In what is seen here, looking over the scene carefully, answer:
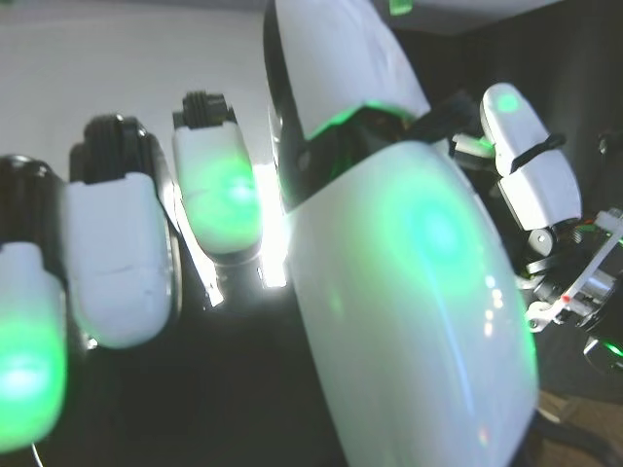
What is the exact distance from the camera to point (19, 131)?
259 millimetres

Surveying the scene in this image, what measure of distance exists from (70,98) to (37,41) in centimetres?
5.2

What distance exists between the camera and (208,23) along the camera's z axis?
0.328 metres

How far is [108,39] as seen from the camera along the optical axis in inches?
10.96

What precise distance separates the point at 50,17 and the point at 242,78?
18.6 cm

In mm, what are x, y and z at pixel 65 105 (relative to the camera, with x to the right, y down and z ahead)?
(-227, -133, 270)

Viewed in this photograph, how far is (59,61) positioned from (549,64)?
73.9cm

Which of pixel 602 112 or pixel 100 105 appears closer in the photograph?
pixel 100 105

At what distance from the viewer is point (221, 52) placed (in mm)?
343

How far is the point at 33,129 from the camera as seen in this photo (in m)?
0.262

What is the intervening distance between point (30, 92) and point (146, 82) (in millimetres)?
100

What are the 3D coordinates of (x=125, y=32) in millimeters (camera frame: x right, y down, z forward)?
(-183, -212, 285)

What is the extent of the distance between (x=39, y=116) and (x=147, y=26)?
0.442 feet

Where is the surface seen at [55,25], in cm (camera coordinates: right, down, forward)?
(-22.9, -20.1, 25.5)

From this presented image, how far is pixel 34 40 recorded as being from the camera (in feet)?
0.821

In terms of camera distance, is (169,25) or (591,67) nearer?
(169,25)

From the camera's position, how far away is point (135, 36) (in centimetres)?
29.1

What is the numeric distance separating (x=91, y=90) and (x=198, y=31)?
12.9cm

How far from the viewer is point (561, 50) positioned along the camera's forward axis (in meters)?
0.521

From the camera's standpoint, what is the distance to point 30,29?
0.812 ft
